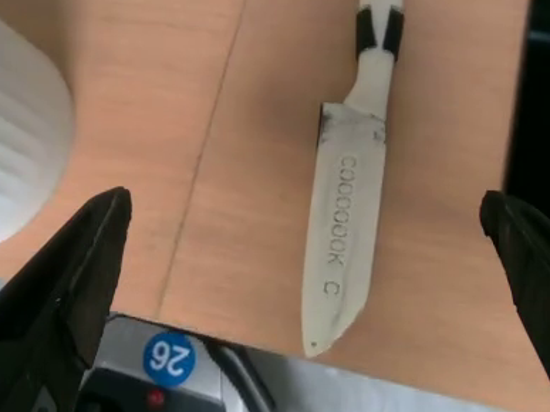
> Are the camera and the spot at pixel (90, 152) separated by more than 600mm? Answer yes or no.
no
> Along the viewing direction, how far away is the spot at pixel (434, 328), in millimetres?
299mm
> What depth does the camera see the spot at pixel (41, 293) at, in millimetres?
86mm
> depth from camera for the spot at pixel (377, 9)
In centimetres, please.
33.5cm
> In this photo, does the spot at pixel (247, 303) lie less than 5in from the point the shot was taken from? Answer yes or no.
no
